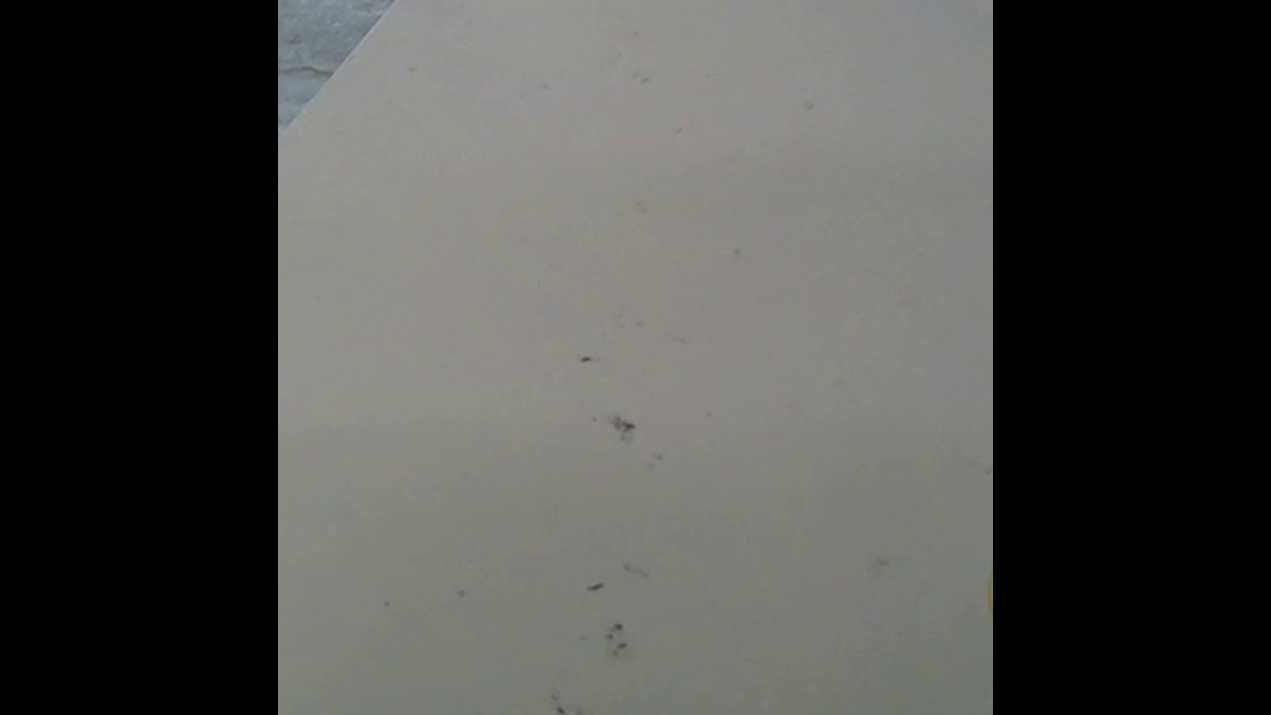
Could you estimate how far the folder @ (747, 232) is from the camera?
Approximately 19.8 centimeters
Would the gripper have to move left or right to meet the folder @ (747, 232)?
Right
